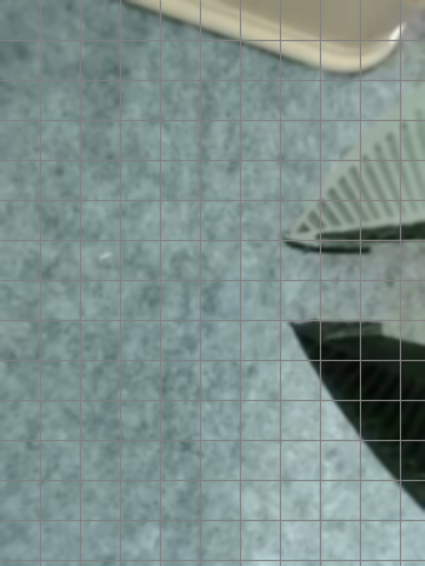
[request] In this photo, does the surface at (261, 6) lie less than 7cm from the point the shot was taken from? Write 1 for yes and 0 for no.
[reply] 0
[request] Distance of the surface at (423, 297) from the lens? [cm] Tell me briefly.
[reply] 14.3cm or so.
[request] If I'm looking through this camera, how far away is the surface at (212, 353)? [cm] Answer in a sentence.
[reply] I'd estimate 12.9cm.
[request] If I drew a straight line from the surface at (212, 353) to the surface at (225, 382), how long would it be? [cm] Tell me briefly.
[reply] Approximately 0.8cm.
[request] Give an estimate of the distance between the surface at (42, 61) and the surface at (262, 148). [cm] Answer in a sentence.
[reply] The distance is about 5.2cm.
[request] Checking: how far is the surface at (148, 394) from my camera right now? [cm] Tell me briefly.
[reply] Somewhere near 12.6cm.
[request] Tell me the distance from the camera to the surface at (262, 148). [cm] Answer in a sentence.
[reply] It's roughly 13.3cm from the lens.
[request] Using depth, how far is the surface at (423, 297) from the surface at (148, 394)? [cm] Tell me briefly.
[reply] approx 7.5cm
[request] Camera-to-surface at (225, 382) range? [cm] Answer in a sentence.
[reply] It's 13.0cm away.
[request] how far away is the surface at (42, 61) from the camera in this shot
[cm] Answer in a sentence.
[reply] That's 12.2cm.
